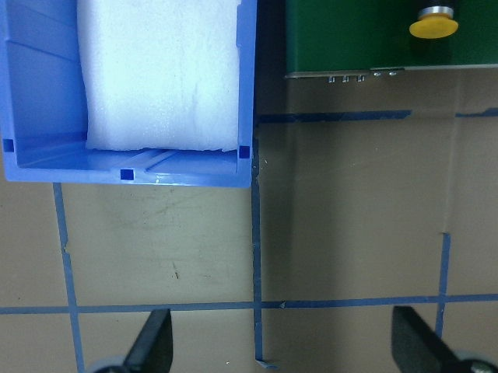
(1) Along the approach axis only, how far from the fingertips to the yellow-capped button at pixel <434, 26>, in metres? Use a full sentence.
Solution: Only counting the approach direction, the yellow-capped button at pixel <434, 26> is forward of the fingertip plane by 0.178 metres.
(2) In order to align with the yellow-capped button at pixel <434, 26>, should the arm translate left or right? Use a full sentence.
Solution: From the hand's current position, the yellow-capped button at pixel <434, 26> is to the right.
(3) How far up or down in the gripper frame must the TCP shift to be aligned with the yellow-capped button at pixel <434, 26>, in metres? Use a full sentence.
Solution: In the end effector's frame, the vertical correction needed to align with the yellow-capped button at pixel <434, 26> is 0.180 metres up.
